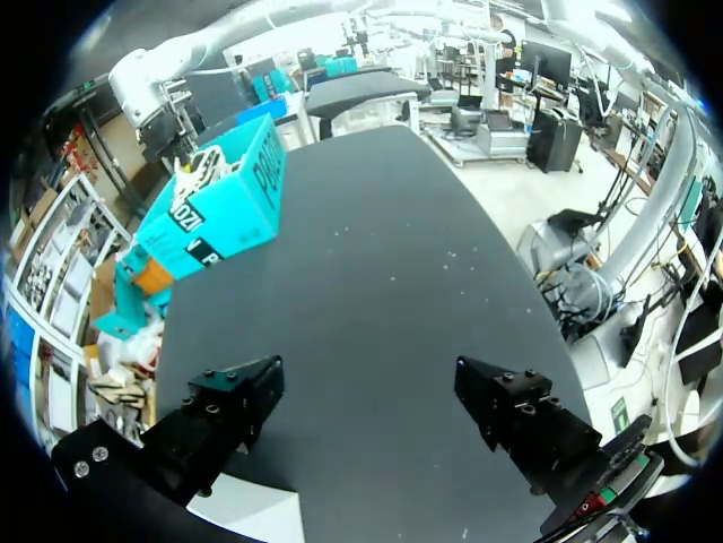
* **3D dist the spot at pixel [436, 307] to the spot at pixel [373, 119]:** 3.108 m
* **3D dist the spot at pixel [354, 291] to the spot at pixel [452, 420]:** 0.213 m
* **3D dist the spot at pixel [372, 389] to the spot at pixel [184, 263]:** 0.446 m
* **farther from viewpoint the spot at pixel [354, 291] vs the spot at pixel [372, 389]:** the spot at pixel [354, 291]
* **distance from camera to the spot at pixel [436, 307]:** 0.301 m
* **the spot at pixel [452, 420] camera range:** 0.220 m
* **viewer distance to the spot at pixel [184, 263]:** 0.395 m
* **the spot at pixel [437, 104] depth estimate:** 2.462 m
